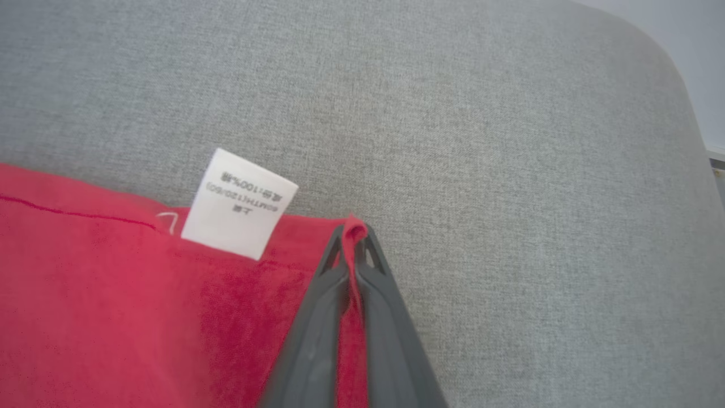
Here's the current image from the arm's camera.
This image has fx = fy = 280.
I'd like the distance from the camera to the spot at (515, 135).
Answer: Around 6.0 inches.
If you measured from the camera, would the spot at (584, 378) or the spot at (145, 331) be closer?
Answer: The spot at (145, 331).
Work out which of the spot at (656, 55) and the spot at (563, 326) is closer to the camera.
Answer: The spot at (563, 326).
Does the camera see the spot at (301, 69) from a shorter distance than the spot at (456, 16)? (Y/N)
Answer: Y.
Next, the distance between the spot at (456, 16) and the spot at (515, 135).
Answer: Around 3.5 inches.
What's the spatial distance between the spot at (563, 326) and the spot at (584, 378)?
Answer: Around 1.0 inches.
